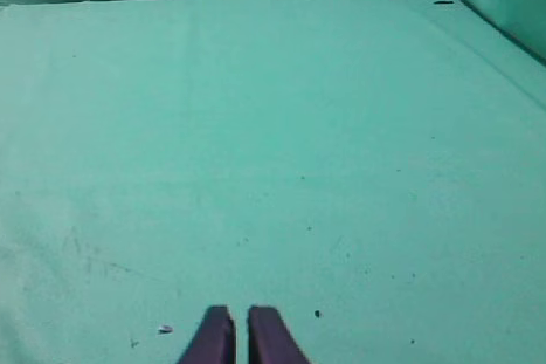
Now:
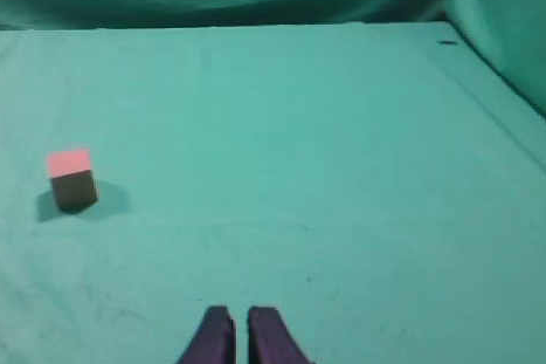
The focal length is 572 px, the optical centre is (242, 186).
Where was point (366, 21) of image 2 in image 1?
out of view
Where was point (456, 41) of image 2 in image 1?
[453, 1]
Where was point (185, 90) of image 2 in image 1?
[174, 55]
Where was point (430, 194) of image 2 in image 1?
[434, 142]
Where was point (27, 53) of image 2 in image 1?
[9, 26]
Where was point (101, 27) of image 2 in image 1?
[86, 1]
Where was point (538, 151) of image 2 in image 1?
[543, 98]
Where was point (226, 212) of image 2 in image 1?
[220, 166]
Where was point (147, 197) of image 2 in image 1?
[137, 155]
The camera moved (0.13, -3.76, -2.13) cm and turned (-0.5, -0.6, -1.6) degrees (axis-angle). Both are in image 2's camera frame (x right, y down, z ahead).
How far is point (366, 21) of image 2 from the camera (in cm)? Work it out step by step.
In image 1: out of view, so can't triangulate
Depth by eye ≈ 71.2 cm
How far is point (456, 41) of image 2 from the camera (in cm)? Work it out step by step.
In image 1: (453, 1)
Lens distortion: small
Corrected for the turn = (453, 1) rotated by (0.5, 0.6, 1.6) degrees = (466, 1)
Disparity in y = 1 - 41 = -40 px
Pixels from centre = 1 - 186 = -185 px
Depth = (focal length * move down - pixels from centre * move ahead) / disparity = (572 * (-3.76) - (-185) * (-2.13)) / (-40) = (-2150.72 - 394.05) / (-40) = -2544.77 / (-40) = 63.6 cm
